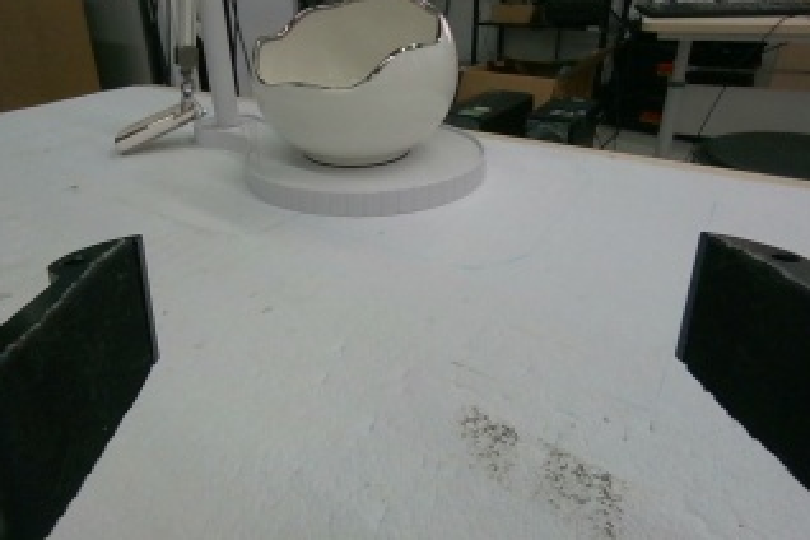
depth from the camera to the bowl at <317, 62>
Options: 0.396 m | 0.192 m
0.396 m

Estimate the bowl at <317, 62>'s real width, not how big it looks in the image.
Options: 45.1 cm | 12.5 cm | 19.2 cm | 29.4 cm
12.5 cm

